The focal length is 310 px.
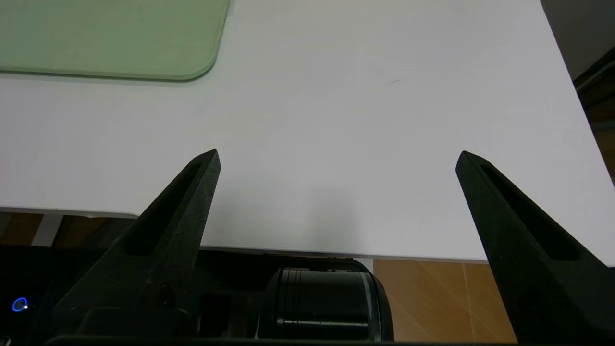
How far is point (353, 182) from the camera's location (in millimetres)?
288

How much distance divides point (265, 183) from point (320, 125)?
0.081 m

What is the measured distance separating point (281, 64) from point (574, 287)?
325 mm

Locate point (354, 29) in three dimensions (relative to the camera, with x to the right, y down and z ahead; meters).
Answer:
(0.053, -0.174, 0.370)

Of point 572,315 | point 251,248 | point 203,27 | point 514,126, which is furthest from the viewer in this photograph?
point 203,27

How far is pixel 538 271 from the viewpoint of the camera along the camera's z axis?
0.073 m

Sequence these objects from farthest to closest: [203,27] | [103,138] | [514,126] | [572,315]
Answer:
1. [203,27]
2. [514,126]
3. [103,138]
4. [572,315]

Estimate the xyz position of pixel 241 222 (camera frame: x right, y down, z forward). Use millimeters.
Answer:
(-59, 41, 269)

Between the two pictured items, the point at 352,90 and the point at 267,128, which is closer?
the point at 267,128

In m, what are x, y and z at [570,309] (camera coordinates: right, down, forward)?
(0.053, 0.027, 0.063)

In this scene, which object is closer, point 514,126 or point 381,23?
point 514,126

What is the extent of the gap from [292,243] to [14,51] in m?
0.368

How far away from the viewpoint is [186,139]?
300mm

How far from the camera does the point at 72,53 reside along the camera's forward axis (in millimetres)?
338

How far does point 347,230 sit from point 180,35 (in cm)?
28.8

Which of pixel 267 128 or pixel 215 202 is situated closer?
pixel 215 202

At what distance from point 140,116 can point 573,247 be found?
0.339 metres

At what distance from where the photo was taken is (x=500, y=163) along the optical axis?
30.1 centimetres

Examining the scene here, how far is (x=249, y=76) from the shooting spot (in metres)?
0.335

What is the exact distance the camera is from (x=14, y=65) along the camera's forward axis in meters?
0.329

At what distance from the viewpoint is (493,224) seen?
0.307 feet

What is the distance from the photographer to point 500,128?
12.51 inches

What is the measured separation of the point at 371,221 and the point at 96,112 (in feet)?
0.948
